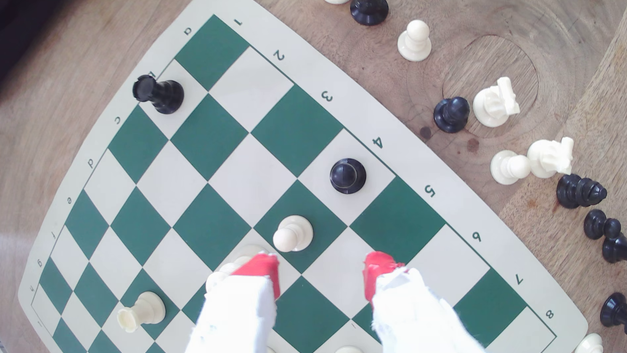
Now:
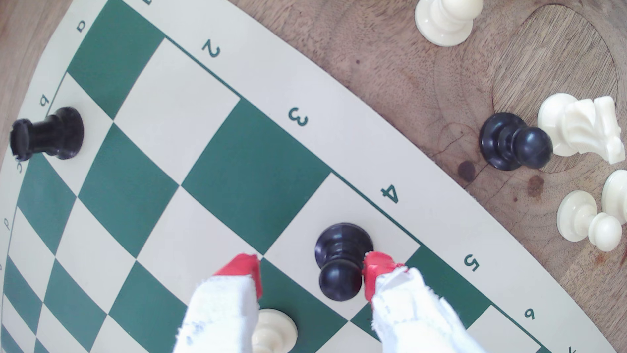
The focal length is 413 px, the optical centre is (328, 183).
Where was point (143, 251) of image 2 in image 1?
[215, 176]
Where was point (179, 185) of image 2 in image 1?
[249, 133]
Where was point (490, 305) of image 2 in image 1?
[445, 224]
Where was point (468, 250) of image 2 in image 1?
[427, 182]
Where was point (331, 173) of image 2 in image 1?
[344, 128]
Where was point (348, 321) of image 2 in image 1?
[348, 226]
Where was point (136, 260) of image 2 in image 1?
[207, 183]
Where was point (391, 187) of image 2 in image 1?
[378, 139]
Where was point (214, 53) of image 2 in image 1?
[280, 58]
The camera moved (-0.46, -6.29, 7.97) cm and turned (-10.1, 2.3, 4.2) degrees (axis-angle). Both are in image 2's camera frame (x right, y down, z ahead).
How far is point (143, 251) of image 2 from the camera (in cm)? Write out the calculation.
Match in image 1: (215, 176)
Lens distortion: too large to triangulate
Depth: about 13.7 cm
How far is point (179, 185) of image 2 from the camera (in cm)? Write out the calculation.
Match in image 1: (249, 133)
Lens distortion: too large to triangulate
Depth: about 13.1 cm
